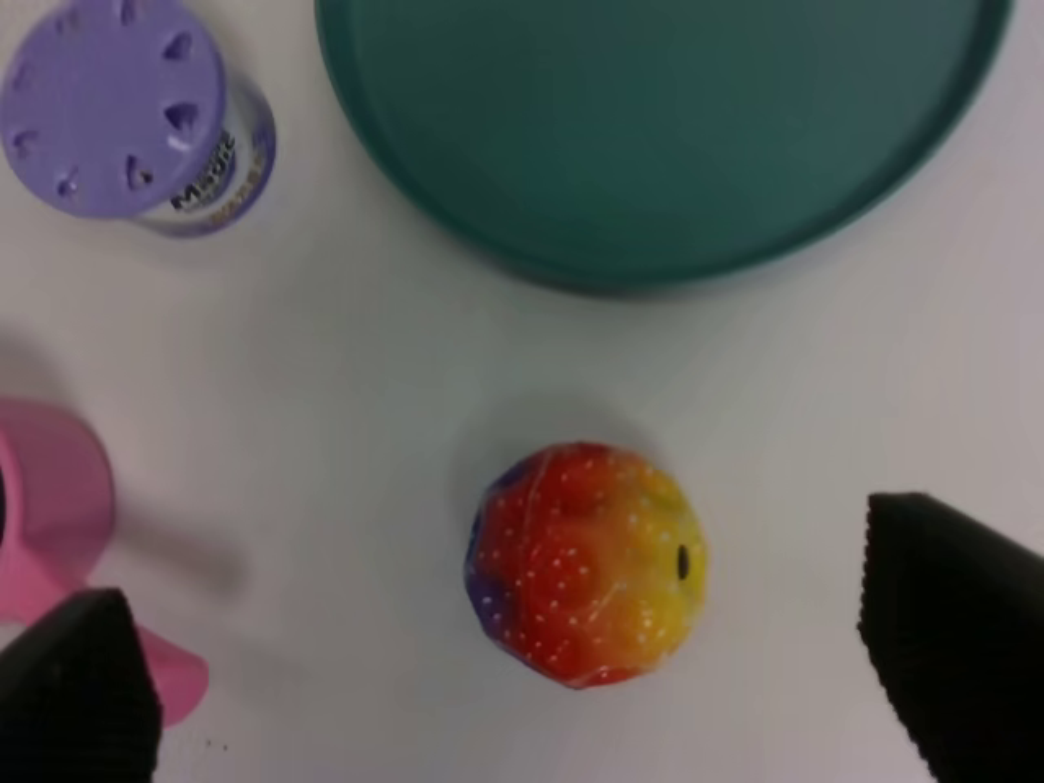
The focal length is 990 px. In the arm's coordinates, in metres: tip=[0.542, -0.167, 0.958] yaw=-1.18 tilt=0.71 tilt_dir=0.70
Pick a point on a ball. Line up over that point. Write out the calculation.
Ball: pixel (588, 561)
Going straight down, the gripper lands at: (660, 656)
Error right in the picture ≈ -0.016 m
Error up in the picture ≈ 0.023 m
Picture right, in the arm's axes = (cos(yaw), sin(yaw)) = (cos(-1.18), sin(-1.18)) = (0.381, -0.925)
Picture up, in the arm's axes = (-sin(yaw), cos(yaw)) = (0.925, 0.381)
Move = error right × picture right + error up × picture up = -0.016 × (0.381, -0.925) + 0.023 × (0.925, 0.381) = (0.015, 0.024) m
Target = tip + move = (0.542, -0.167) + (0.015, 0.024) = (0.557, -0.143) m
Length of the move = √(0.015² + 0.024²) = 0.028 m
Lined up before the move (within 0.02 m)? 0.028 ≥ 0.02, so no
